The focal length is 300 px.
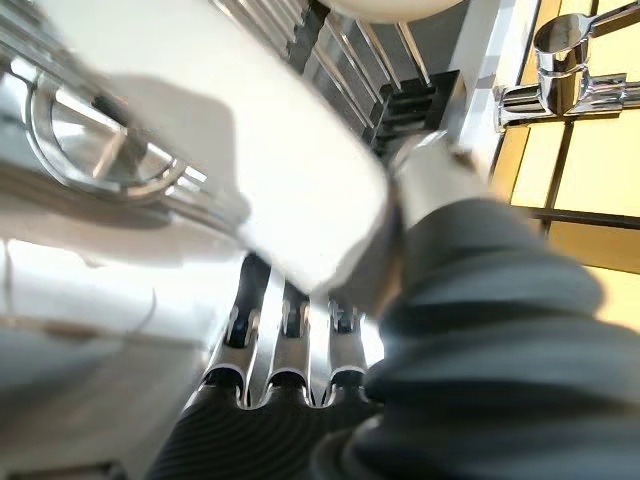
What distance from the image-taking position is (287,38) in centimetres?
24.0

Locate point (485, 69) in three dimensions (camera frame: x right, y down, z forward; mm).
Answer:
(178, -180, 318)

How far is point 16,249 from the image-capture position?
0.263 metres

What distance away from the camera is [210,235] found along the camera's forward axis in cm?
37.4

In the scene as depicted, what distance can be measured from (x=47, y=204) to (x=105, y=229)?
0.048 m

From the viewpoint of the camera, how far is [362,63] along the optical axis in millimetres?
314

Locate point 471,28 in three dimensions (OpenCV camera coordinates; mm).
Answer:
(171, -233, 332)

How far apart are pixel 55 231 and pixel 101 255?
4.2cm

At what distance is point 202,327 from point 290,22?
335 mm

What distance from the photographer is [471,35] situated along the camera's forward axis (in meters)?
0.330

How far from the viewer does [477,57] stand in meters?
0.322

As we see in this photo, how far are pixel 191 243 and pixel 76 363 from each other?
15.7 centimetres

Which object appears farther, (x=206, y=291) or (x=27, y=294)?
(x=206, y=291)

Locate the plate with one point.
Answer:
(250, 151)

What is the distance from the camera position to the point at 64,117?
10.60 inches

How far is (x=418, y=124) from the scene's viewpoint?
29.9 cm
